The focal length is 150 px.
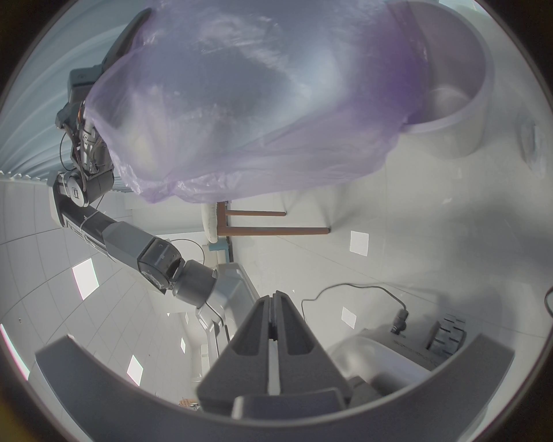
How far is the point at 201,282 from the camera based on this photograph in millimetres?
255

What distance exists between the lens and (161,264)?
21.9cm

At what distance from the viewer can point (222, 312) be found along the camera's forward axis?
0.229 metres

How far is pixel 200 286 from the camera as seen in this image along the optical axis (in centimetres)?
25.0

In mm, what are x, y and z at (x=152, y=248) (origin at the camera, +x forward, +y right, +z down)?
(224, -227, 49)

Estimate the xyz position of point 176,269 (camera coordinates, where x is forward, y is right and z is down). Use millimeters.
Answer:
(248, -193, 92)

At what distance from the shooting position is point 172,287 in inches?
9.22

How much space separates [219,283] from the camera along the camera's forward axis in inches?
10.38

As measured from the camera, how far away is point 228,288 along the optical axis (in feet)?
0.827

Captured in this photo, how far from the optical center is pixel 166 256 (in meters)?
0.236

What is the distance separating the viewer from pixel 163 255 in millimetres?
233
